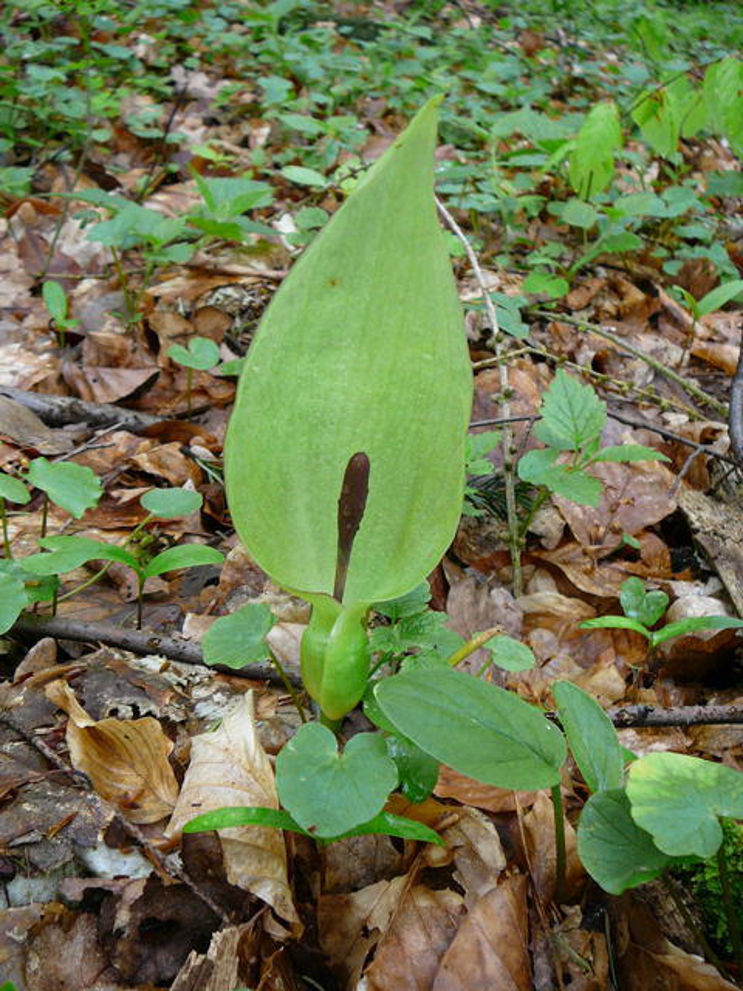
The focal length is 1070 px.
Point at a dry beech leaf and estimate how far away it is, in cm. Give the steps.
Position in the image: (234, 785)
Opposite edges: (223, 719), (284, 918)
Size in pixels = sqrt((284 - 223)^2 + (918 - 719)^2) = 208 px
True size ≈ 7.1 cm
Depth = focal length * true size / size in pixels = 1070 * 7.1 / 208 = 36.5 cm
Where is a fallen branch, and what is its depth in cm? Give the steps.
Position in the image: (136, 644)
Opposite edges: (19, 620), (301, 682)
Size in pixels = sqrt((301 - 19)^2 + (682 - 620)^2) = 289 px
True size ≈ 11.3 cm
Depth = focal length * true size / size in pixels = 1070 * 11.3 / 289 = 41.8 cm
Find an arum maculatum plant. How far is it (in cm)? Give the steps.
Position in the image: (355, 418)
Opposite edges: (322, 716), (429, 102)
Size in pixels = sqrt((429 - 322)^2 + (716 - 102)^2) = 623 px
True size ≈ 18.6 cm
Depth = focal length * true size / size in pixels = 1070 * 18.6 / 623 = 31.9 cm
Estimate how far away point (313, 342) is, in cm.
31.4
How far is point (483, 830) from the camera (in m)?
0.368
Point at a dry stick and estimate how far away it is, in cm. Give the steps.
Position in the image: (505, 404)
Opposite edges: (437, 197), (520, 593)
Size in pixels = sqrt((520 - 437)^2 + (593 - 197)^2) = 405 px
True size ≈ 18.3 cm
Depth = focal length * true size / size in pixels = 1070 * 18.3 / 405 = 48.3 cm
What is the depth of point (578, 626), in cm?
48.0
